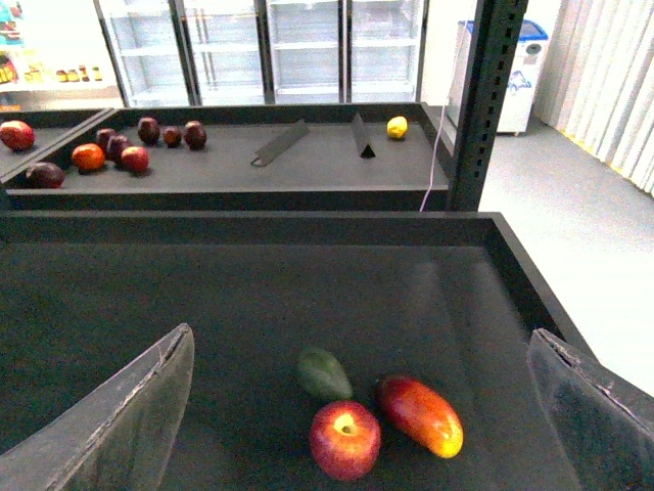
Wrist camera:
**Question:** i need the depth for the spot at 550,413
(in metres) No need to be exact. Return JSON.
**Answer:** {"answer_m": 0.09}

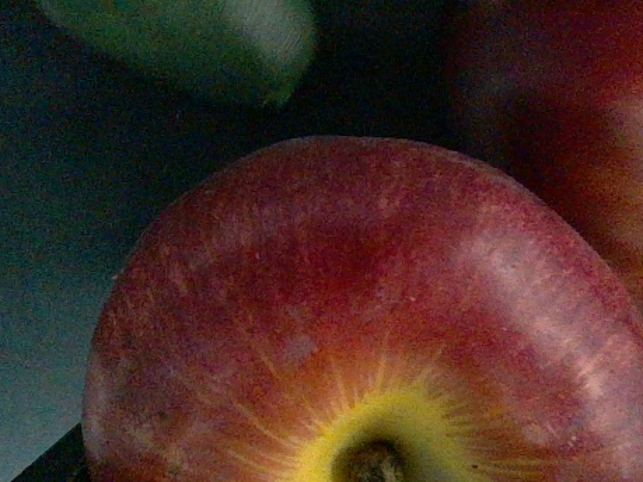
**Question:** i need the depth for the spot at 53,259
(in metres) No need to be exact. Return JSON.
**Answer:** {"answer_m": 0.14}

